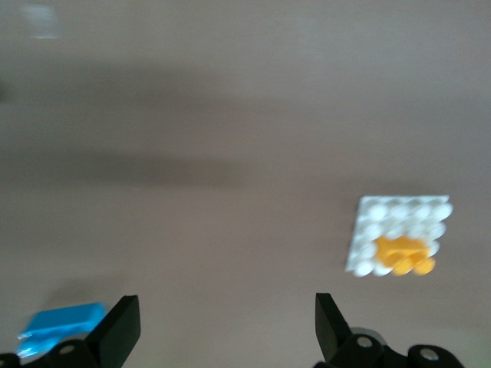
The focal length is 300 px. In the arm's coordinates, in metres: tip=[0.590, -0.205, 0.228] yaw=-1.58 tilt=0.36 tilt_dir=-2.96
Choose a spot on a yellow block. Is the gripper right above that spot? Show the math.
Yellow block: at (403, 253)
Spot straight below the gripper: (225, 157)
Error right in the image ≈ 0.236 m
Error up in the image ≈ -0.133 m
Image right, in the arm's axes = (cos(yaw), sin(yaw)) = (cos(-1.58), sin(-1.58)) = (-0.009, -1.000)
Image up, in the arm's axes = (-sin(yaw), cos(yaw)) = (1.000, -0.009)
Move = error right · image right + error up · image up = 0.236 · (-0.009, -1.000) + (-0.133) · (1.000, -0.009) = (-0.135, -0.235) m
Goal = tip + move = (0.590, -0.205) + (-0.135, -0.235) = (0.455, -0.440) m
Length of the move = √((-0.135)² + (-0.235)²) = 0.271 m
Lined up (within 0.02 m)? 0.271 ≥ 0.02, so no
